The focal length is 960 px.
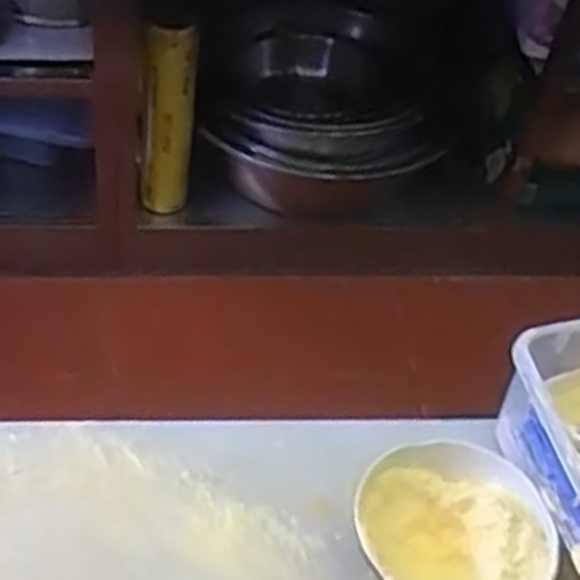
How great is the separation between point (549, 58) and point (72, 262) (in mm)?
977

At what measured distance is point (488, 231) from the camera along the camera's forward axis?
208.2 cm

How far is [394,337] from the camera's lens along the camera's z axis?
6.402 feet

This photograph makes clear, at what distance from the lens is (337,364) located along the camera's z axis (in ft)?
6.440

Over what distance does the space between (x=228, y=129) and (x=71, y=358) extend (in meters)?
0.566

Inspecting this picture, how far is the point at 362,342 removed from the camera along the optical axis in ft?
6.418

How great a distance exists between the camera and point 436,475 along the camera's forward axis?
0.749 meters

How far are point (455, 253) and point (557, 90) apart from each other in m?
0.422

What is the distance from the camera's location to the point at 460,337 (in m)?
1.959

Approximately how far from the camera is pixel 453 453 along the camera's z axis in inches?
29.59

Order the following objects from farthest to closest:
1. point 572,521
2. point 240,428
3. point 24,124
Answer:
point 24,124 → point 240,428 → point 572,521

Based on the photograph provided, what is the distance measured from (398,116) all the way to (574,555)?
1280 millimetres

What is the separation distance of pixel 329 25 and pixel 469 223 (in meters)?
0.498

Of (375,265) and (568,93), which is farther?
(375,265)

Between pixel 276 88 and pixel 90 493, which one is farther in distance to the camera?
pixel 276 88

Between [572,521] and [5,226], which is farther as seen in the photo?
[5,226]

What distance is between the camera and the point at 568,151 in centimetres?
194.8

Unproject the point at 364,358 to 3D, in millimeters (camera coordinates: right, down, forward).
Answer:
(147, 138, 1956)

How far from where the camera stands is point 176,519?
752mm

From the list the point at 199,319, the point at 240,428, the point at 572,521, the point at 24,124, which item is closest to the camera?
the point at 572,521

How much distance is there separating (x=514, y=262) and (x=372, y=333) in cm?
41.2

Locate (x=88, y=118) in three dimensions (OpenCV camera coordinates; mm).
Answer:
(-380, -323, 1804)

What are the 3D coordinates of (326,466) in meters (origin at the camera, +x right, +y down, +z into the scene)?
(0.029, 0.144, 0.788)
